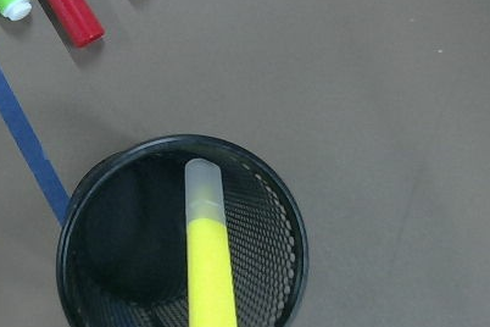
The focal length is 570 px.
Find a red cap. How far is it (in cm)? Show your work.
Position in the image: (77, 18)
Edge pixels: (59, 20), (86, 4)
Size in pixels = √((86 − 59)² + (20 − 4)²) = 31 px
True size ≈ 1.5 cm
Distance = focal length × true size / size in pixels = 570 × 1.5 / 31 = 27.6 cm
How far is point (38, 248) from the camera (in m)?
0.280
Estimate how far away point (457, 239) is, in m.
0.328
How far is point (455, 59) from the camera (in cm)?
32.4
